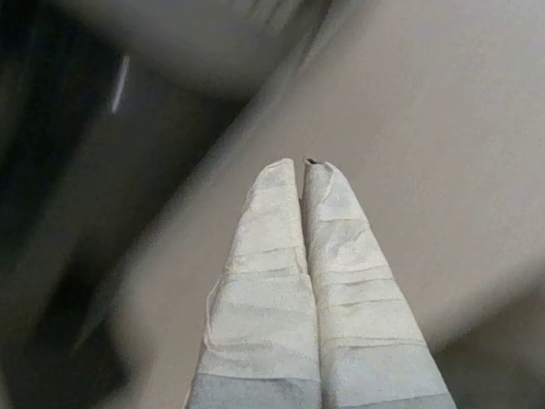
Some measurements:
Which is nearer to the camera, would you say: point (520, 46) or point (95, 388)?
Point (520, 46), it seems.

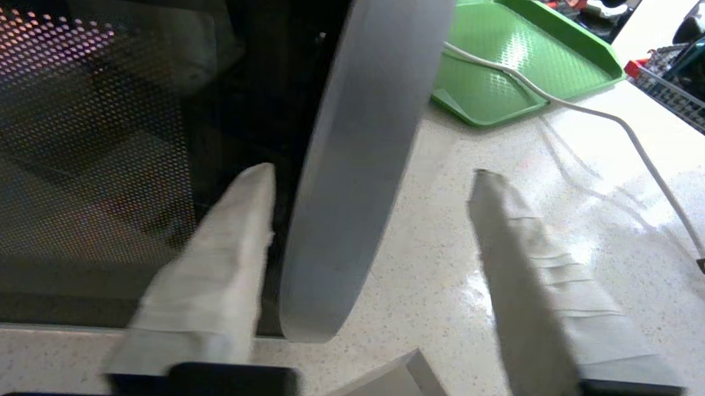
Which is nearer to the camera, would you say: the green tray at pixel (514, 55) or point (578, 219)?
Point (578, 219), it seems.

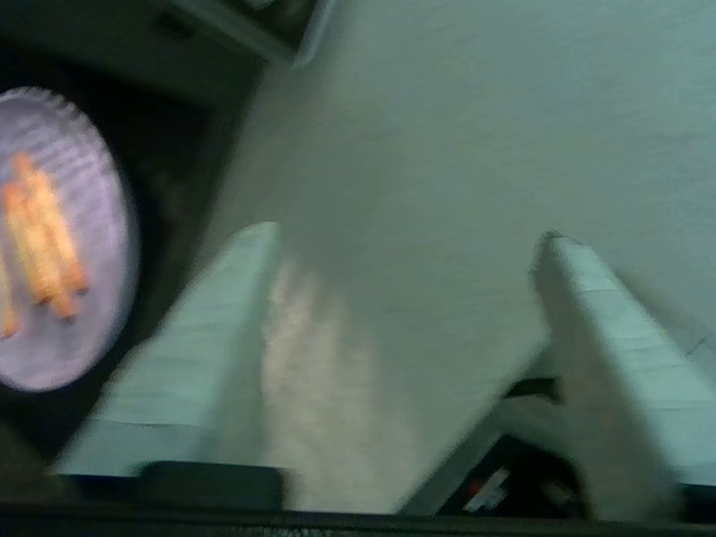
Which is nearer to the camera, would you say: point (700, 101) or point (314, 406)?
Point (700, 101), it seems.

